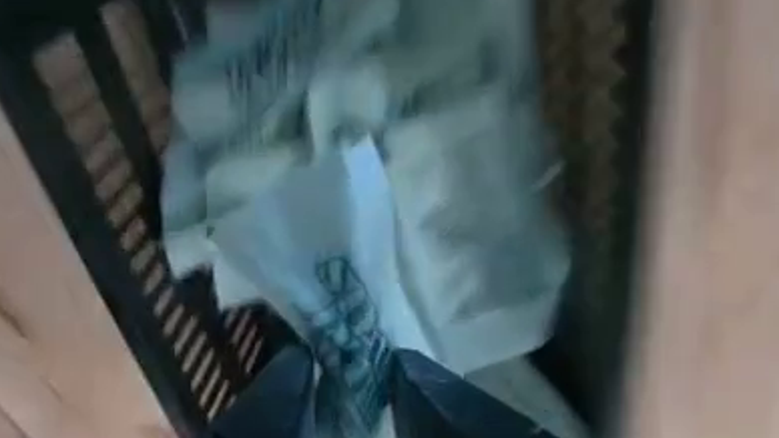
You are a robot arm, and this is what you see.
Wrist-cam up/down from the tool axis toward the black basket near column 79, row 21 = up
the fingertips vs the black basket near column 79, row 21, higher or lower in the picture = lower
